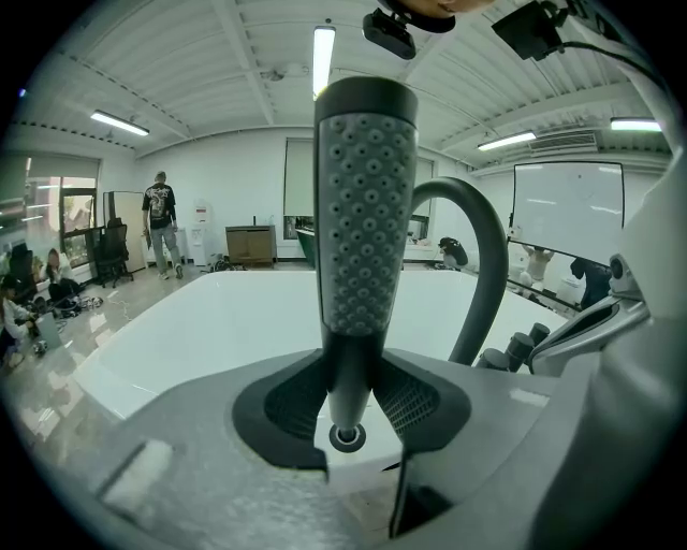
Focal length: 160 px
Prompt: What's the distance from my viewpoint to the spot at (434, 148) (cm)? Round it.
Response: 279cm.

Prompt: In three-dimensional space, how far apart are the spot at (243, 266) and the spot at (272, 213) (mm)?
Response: 1182mm.

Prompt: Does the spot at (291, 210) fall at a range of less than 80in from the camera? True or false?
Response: False.

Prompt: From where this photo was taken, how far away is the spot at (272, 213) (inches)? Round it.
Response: 112in.

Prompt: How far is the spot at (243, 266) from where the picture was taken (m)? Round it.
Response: 2.36m.

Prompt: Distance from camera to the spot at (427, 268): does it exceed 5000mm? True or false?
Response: False.

